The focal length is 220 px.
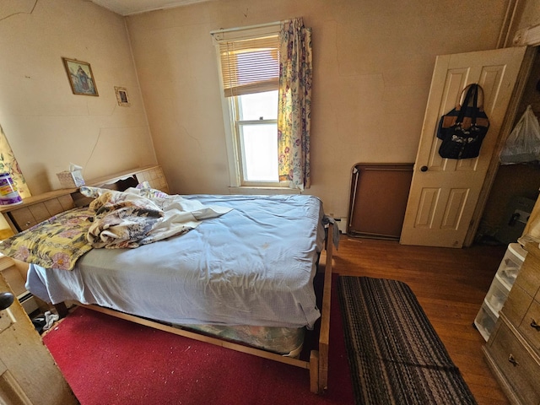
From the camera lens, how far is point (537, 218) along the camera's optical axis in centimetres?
122

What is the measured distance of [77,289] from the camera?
4.68 ft

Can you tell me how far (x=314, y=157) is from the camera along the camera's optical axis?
2.60m

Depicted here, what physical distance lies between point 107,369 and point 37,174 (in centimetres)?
167

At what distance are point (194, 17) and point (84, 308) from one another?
300 cm

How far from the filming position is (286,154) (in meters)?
2.57

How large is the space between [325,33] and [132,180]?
246cm

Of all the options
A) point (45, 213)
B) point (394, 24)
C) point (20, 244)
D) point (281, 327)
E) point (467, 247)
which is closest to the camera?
point (281, 327)

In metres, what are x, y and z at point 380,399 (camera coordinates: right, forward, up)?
(0.59, 1.19, -1.06)

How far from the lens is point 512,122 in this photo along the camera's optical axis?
1977 millimetres

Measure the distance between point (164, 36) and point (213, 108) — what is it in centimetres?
93

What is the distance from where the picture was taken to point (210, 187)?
3061mm

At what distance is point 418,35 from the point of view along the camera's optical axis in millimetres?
2004

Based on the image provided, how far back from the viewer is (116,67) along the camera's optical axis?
2.46 m

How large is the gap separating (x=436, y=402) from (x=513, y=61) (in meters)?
2.54

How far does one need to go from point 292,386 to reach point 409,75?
273 cm

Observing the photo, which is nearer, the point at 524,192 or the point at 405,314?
the point at 405,314

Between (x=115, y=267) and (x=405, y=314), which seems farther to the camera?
(x=405, y=314)

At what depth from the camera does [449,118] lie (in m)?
1.99

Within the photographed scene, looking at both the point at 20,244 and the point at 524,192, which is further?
the point at 524,192

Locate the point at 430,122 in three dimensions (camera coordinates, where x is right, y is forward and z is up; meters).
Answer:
(1.53, 2.09, 0.76)

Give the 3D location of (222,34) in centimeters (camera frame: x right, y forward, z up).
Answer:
(-51, 234, 179)

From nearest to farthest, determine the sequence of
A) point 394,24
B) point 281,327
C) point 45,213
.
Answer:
1. point 281,327
2. point 45,213
3. point 394,24
